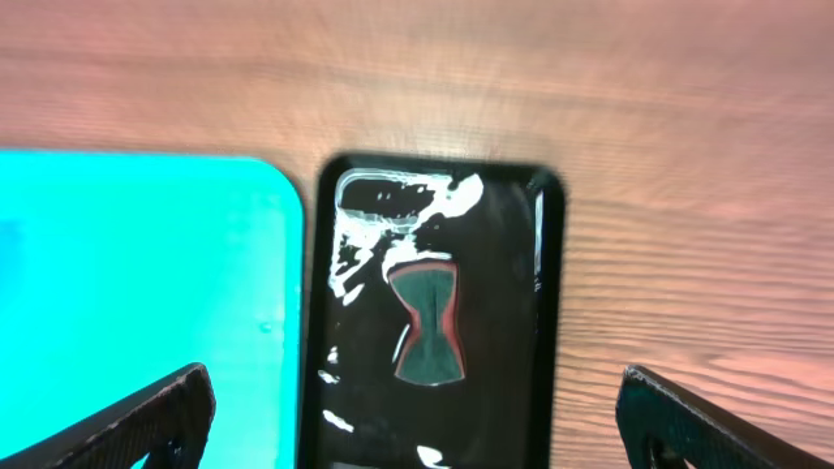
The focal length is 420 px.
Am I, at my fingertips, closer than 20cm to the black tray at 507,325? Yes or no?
No.

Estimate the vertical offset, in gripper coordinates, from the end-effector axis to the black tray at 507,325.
5.3in down.

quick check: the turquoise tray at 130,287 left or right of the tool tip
Left.

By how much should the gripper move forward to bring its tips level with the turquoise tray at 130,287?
8.9in.

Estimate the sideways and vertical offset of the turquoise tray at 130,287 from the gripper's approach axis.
9.3in left; 4.6in down.

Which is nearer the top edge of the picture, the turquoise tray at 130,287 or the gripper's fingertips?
The turquoise tray at 130,287.

